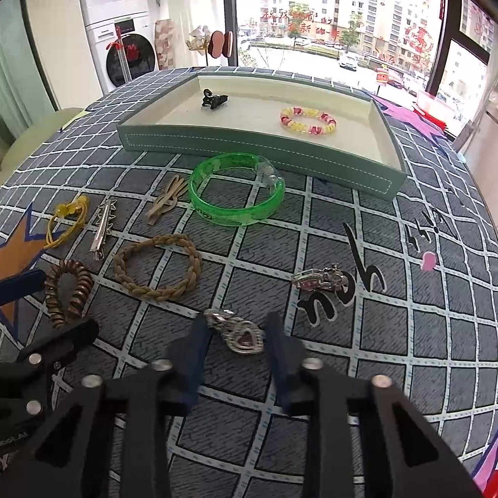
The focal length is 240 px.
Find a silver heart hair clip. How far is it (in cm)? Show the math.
Position in the image: (241, 333)
Edges: (226, 344), (240, 317)
Size in the image = sqrt((240 - 226)**2 + (344 - 317)**2) = 30 px
Actual size ~ 1.7 cm
Distance from the camera = focal length * actual size / size in the image = 240 * 1.7 / 30 = 13.6 cm
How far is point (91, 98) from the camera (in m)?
0.810
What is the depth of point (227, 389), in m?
0.111
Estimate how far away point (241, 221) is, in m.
0.161
